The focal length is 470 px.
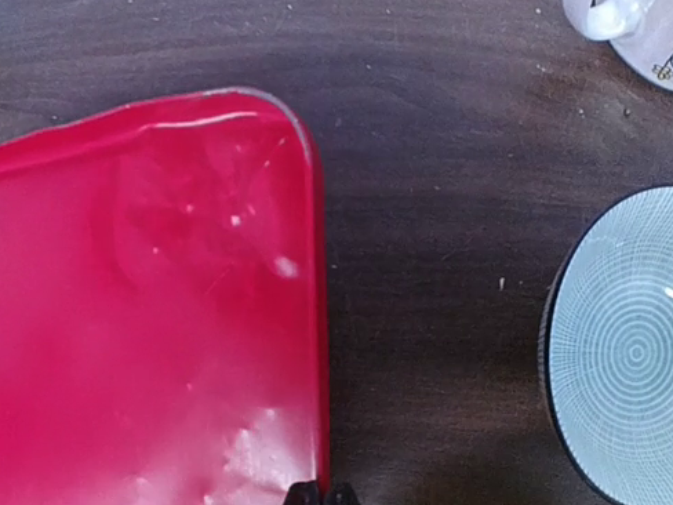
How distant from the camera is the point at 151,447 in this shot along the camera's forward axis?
4.46 inches

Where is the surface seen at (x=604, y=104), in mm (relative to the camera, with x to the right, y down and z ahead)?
(137, -75, 203)

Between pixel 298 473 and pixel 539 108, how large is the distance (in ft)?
0.63

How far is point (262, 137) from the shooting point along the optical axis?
0.13 m

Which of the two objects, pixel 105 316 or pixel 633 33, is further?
pixel 633 33

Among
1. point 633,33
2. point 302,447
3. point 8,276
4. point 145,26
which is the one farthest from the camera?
point 145,26

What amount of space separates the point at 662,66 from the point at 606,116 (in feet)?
0.14

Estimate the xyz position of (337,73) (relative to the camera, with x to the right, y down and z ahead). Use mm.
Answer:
(1, -87, 219)

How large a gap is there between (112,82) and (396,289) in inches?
7.54

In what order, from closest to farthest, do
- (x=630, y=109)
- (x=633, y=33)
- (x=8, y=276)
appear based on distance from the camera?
(x=8, y=276) < (x=633, y=33) < (x=630, y=109)

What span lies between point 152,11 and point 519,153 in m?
0.22

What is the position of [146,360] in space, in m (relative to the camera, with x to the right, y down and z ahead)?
(-0.052, 0.030, 0.119)

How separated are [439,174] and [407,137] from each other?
0.02 metres

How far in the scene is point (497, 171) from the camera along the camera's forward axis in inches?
7.91

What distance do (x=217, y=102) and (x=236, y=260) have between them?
50 mm

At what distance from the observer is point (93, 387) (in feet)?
0.39

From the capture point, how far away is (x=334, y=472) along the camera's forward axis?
0.589 feet

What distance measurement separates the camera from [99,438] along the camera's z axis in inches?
4.61

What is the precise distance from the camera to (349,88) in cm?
21.6

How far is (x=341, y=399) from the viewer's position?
0.611ft

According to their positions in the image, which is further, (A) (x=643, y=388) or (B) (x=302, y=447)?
(A) (x=643, y=388)

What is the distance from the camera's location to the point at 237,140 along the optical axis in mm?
132

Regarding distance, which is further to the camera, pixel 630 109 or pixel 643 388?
pixel 630 109
